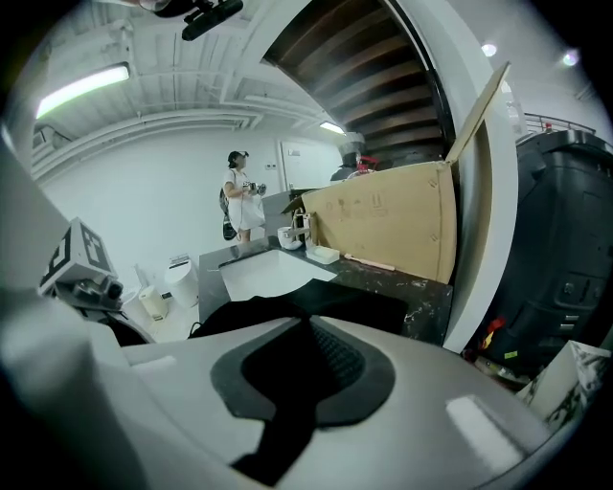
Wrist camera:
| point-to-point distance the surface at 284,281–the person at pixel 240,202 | 173 cm |
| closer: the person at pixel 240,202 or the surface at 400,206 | the surface at 400,206 |
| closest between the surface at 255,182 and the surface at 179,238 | the surface at 179,238 |
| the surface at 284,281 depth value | 45 cm |
